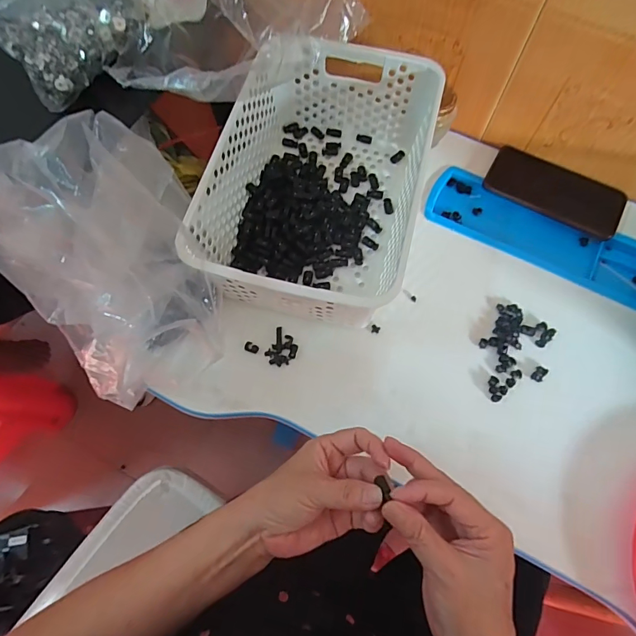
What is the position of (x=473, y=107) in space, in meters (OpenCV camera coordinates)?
(0.203, -0.275, 0.555)

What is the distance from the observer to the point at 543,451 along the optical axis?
428 millimetres

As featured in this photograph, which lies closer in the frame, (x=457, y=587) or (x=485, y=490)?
(x=457, y=587)

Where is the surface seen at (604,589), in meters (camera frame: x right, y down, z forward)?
(0.250, 0.237, 0.370)

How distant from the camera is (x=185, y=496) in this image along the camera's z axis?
60.1 centimetres

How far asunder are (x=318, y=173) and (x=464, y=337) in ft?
0.914

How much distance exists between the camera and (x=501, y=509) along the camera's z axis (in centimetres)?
41.3

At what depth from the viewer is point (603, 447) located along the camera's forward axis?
0.432m

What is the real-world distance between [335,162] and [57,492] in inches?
41.19

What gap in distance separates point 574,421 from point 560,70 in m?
0.383

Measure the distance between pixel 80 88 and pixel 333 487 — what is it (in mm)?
502

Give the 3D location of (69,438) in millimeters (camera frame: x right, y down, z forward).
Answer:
(-613, 299, 1048)

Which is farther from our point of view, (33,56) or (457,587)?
(33,56)

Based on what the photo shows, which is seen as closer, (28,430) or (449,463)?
(449,463)

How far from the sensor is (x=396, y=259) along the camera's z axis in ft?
1.651

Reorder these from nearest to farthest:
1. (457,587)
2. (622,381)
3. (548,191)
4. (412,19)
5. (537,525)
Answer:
(457,587) < (537,525) < (622,381) < (412,19) < (548,191)

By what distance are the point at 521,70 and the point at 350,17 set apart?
0.208 m

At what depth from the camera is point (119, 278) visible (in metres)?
0.373

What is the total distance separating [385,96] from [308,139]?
0.115 m

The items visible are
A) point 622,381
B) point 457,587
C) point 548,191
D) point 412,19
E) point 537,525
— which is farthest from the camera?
point 548,191

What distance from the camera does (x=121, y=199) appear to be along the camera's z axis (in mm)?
360

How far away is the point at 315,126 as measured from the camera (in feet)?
1.925

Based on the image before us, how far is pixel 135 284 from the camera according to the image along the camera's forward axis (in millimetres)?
389
